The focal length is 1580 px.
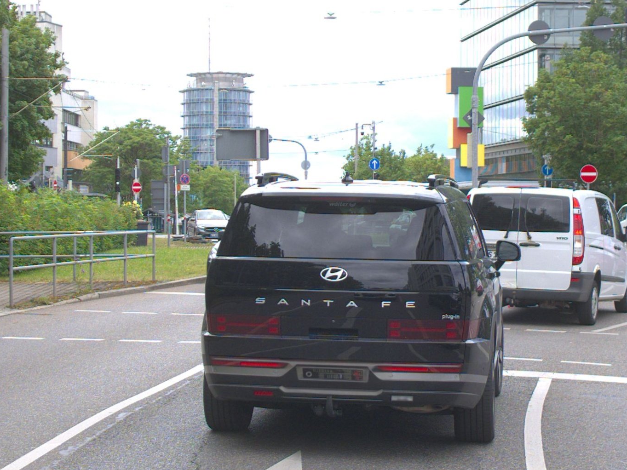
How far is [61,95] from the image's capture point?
2945 inches

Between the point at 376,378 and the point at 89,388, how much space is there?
469cm

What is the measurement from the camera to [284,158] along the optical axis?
44.8 metres

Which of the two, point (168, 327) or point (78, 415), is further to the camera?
point (168, 327)

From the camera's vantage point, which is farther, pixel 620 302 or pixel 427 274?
pixel 620 302

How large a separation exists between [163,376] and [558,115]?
202ft

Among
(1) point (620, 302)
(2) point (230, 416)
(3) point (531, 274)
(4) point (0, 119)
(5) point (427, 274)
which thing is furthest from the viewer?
(4) point (0, 119)

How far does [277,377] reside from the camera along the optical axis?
30.3 feet

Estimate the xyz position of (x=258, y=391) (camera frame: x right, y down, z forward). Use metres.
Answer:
(-0.32, 0.91, 9.27)

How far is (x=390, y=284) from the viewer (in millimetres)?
9091

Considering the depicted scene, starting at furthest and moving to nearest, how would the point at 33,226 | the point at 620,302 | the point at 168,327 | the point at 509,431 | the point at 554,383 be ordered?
the point at 33,226 → the point at 620,302 → the point at 168,327 → the point at 554,383 → the point at 509,431

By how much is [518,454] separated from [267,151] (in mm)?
34849

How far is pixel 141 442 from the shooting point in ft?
33.2

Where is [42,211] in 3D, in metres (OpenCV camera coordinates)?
(-5.53, -0.48, 32.11)

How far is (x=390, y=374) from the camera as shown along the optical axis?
30.1ft

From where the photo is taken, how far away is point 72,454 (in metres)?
9.69

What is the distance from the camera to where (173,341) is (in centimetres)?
1768

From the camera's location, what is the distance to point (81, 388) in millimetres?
13459

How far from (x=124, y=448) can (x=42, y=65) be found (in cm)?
5977

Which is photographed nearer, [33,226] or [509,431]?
[509,431]

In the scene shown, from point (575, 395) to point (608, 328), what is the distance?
26.1ft

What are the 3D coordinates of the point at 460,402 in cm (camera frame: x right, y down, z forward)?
(85, 95, 906)

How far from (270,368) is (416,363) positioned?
851 mm
